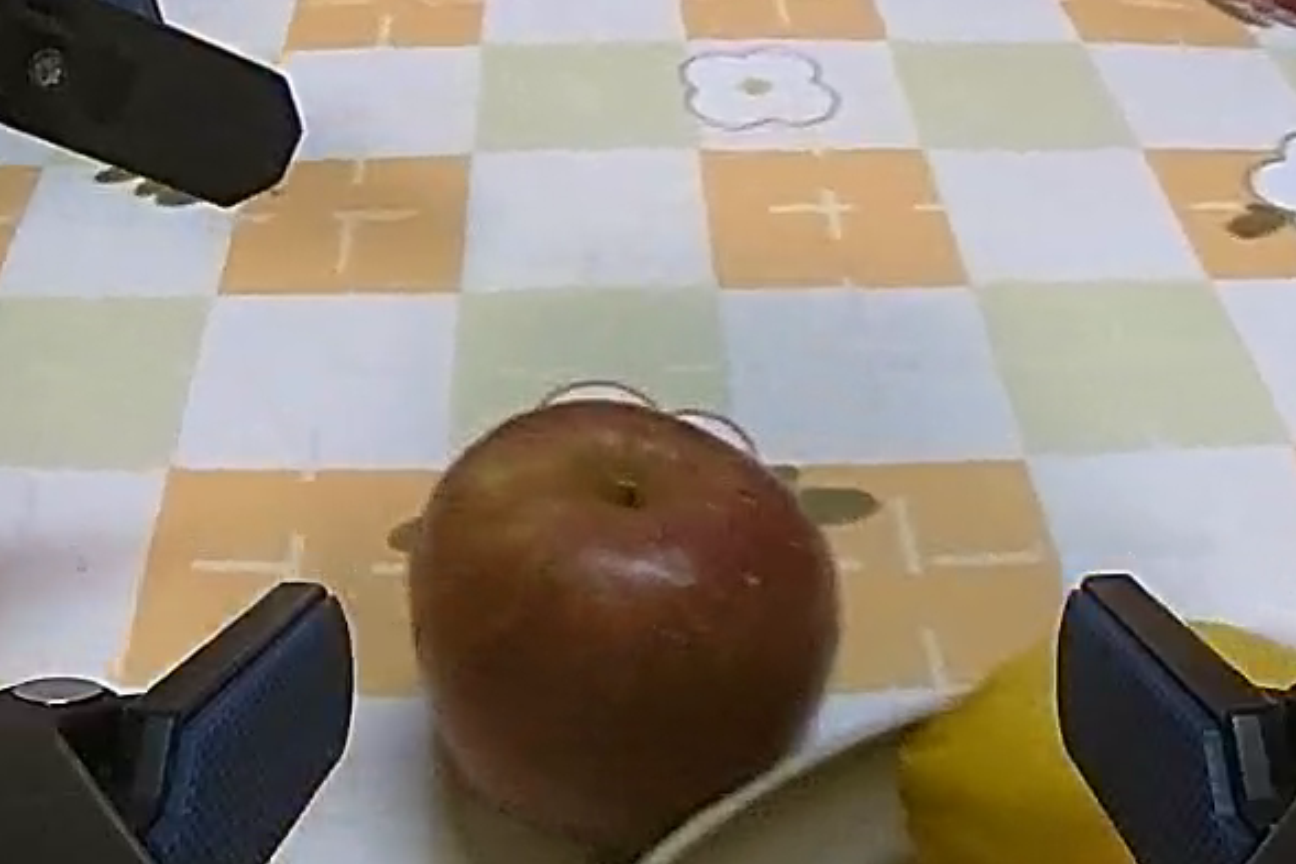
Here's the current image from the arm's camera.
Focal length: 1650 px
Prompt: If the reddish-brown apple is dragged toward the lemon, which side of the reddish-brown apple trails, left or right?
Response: Left

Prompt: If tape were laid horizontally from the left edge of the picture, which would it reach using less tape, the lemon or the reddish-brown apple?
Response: The reddish-brown apple

